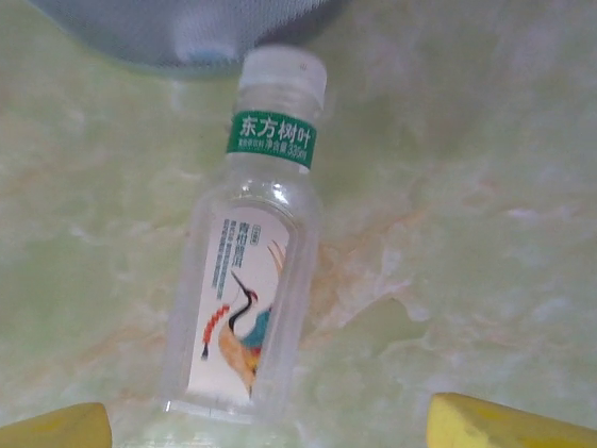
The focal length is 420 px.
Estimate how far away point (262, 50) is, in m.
0.183
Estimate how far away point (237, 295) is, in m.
0.168
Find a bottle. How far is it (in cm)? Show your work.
Pixel: (248, 265)
Edges: (216, 417), (293, 48)
Size in pixels = √((293 − 216)² + (417 − 48)²) = 377 px
Real size ≈ 16.1 cm
Depth = focal length × real size ÷ size in pixels = 420 × 16.1 ÷ 377 = 17.9 cm
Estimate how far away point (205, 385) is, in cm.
17.0
